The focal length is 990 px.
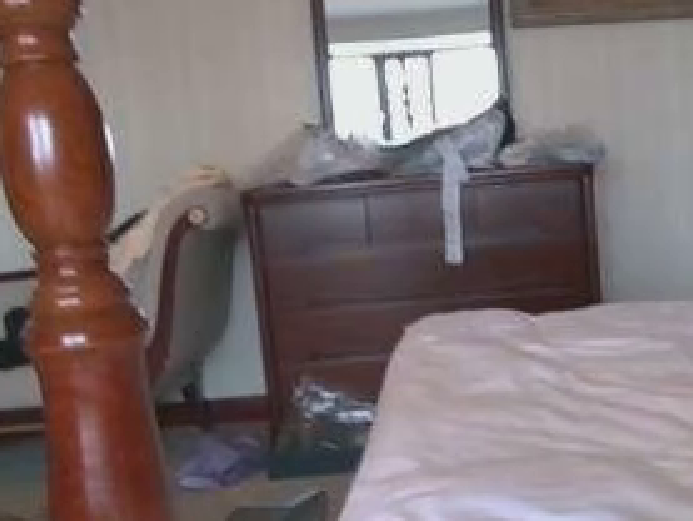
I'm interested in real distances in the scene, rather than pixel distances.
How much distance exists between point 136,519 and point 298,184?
2.626m

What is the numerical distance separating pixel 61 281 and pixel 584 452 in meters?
0.527

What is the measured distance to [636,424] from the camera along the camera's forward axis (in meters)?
1.052

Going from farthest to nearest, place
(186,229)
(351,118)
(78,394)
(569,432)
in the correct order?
1. (351,118)
2. (186,229)
3. (569,432)
4. (78,394)

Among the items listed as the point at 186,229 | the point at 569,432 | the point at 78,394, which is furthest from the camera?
the point at 186,229

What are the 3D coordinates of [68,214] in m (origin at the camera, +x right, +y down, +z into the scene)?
(-0.202, -0.034, 0.771)

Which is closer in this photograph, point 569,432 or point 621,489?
point 621,489

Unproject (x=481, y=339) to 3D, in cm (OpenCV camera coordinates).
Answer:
(22.9, 13.3, 164.3)

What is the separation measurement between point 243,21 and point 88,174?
10.320 feet

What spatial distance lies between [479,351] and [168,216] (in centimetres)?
178.6

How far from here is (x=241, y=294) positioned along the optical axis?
391.1 centimetres

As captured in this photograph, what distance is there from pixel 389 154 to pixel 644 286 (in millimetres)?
1163

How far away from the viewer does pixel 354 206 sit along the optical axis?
3.331m

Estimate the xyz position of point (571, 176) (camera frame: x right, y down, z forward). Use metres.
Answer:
(0.755, -0.281, 3.240)

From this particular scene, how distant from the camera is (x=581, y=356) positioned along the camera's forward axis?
1.468 meters

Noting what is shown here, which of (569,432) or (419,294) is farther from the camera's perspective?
(419,294)

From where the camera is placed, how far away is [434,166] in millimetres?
3312

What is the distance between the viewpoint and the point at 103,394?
783 mm

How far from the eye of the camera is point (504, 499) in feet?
2.778

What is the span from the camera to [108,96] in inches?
152.76

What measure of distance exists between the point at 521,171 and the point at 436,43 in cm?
71.4

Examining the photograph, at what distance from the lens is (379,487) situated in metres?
0.962

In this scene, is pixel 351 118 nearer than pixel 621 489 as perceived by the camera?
No
